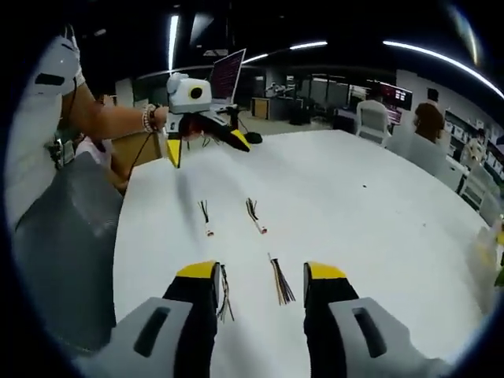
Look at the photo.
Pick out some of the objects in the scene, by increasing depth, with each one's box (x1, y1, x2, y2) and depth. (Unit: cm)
wire bundle: [217, 265, 235, 323], 16.5 cm
wire bundle: [268, 254, 295, 306], 17.8 cm
wire bundle: [246, 198, 267, 234], 32.2 cm
wire bundle: [198, 200, 214, 236], 32.3 cm
laptop: [209, 49, 246, 112], 59.8 cm
white chair: [356, 108, 391, 146], 180.5 cm

